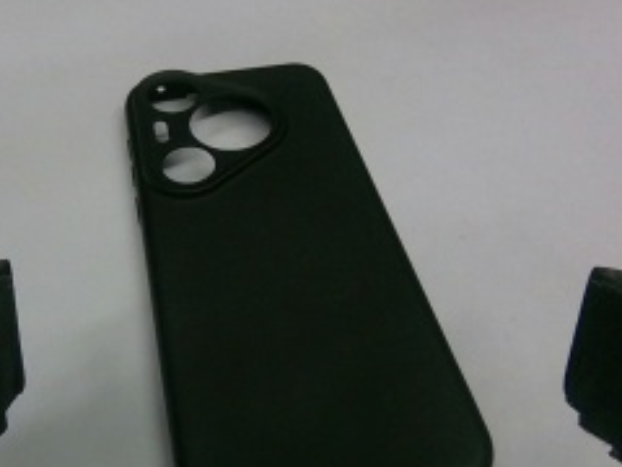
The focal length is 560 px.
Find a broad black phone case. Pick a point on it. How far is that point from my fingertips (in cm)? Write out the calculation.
Where the fingertips would meet: at (289, 302), depth ≈ 11.4 cm
Broad black phone case: at (327, 426), depth ≈ 13.9 cm
Ahead = object depth − fingertip depth = 13.9 − 11.4 = 2.5 cm
Right of the fingertips ≈ 1.2 cm
Down from the fingertips ≈ 3.2 cm
Distance = √(ahead² + right² + down²) = √(2.5² + 1.2² + 3.2²) = 4.2 cm
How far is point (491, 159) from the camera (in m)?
0.207
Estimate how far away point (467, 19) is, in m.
0.259
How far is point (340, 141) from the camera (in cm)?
19.6
